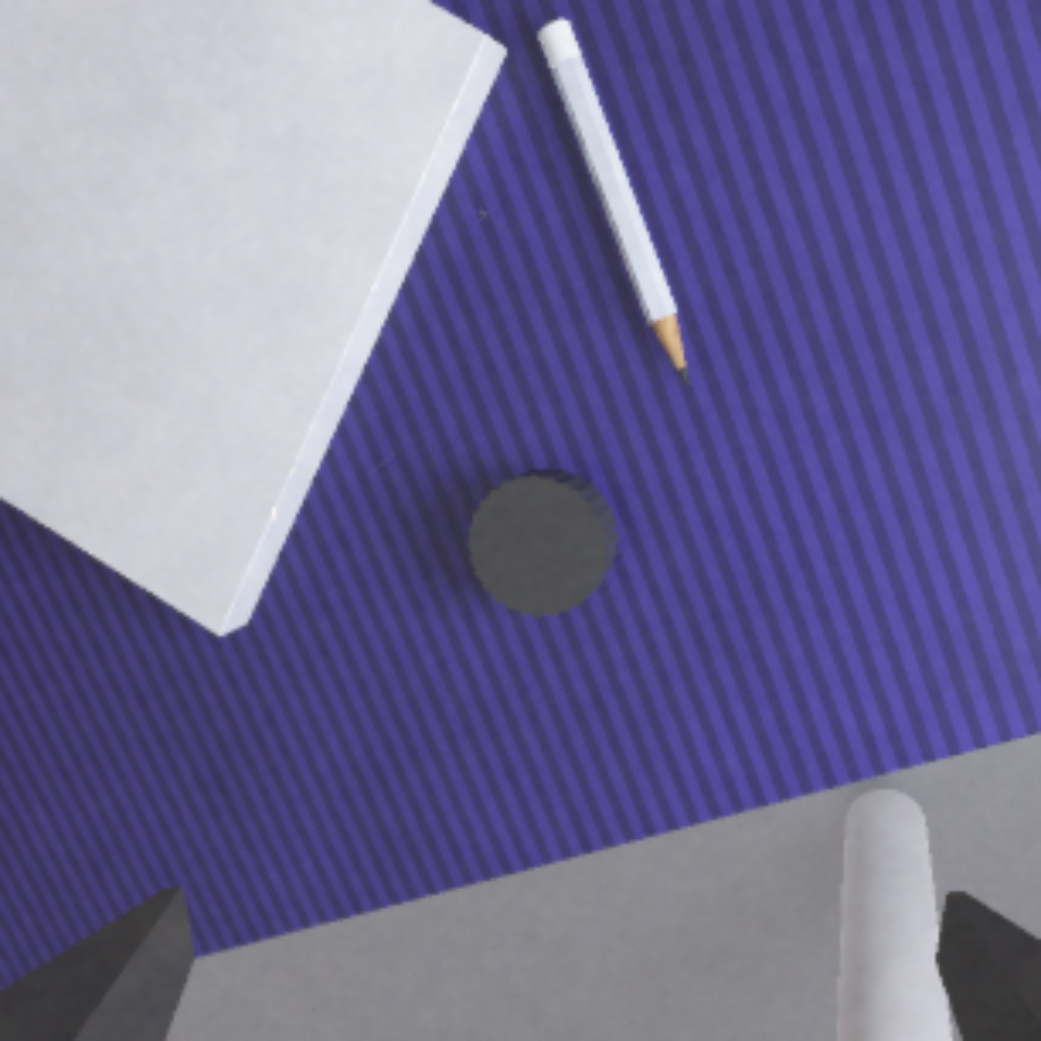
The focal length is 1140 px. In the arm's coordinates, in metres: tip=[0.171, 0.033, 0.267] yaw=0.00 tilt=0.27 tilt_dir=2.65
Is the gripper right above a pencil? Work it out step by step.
Pencil: at (614, 185)
Where the gripper would land: (750, 544)
Gap right in the picture ≈ -0.051 m
Gap up in the picture ≈ 0.121 m
Picture right, in the arm's axes = (cos(yaw), sin(yaw)) = (cos(0.00), sin(0.00)) = (1.000, 0.000)
Picture up, in the arm's axes = (-sin(yaw), cos(yaw)) = (0.000, 1.000)
Move = gap right × picture right + gap up × picture up = -0.051 × (1.000, 0.000) + 0.121 × (0.000, 1.000) = (-0.051, 0.121) m
Target = tip + move = (0.171, 0.033) + (-0.051, 0.121) = (0.120, 0.154) m
Length of the move = √((-0.051)² + 0.121²) = 0.131 m
Lined up (within 0.02 m)? 0.131 ≥ 0.02, so no
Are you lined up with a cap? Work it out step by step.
Cap: at (542, 542)
Where the gripper would land: (750, 544)
Gap right in the picture ≈ -0.072 m
Gap up in the picture ≈ 0.001 m
Picture right, in the arm's axes = (cos(yaw), sin(yaw)) = (cos(0.00), sin(0.00)) = (1.000, 0.000)
Picture up, in the arm's axes = (-sin(yaw), cos(yaw)) = (0.000, 1.000)
Move = gap right × picture right + gap up × picture up = -0.072 × (1.000, 0.000) + 0.001 × (0.000, 1.000) = (-0.072, 0.001) m
Target = tip + move = (0.171, 0.033) + (-0.072, 0.001) = (0.099, 0.034) m
Length of the move = √((-0.072)² + 0.001²) = 0.072 m
Lined up (within 0.02 m)? 0.072 ≥ 0.02, so no
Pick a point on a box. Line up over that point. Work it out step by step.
Box: at (130, 253)
Where the gripper would land: (750, 544)
Gap right in the picture ≈ -0.227 m
Gap up in the picture ≈ 0.100 m
Picture right, in the arm's axes = (cos(yaw), sin(yaw)) = (cos(0.00), sin(0.00)) = (1.000, 0.000)
Picture up, in the arm's axes = (-sin(yaw), cos(yaw)) = (0.000, 1.000)
Move = gap right × picture right + gap up × picture up = -0.227 × (1.000, 0.000) + 0.100 × (0.000, 1.000) = (-0.227, 0.100) m
Target = tip + move = (0.171, 0.033) + (-0.227, 0.100) = (-0.056, 0.133) m
Length of the move = √((-0.227)² + 0.100²) = 0.248 m
Lined up before the move (within 0.02 m)? 0.248 ≥ 0.02, so no
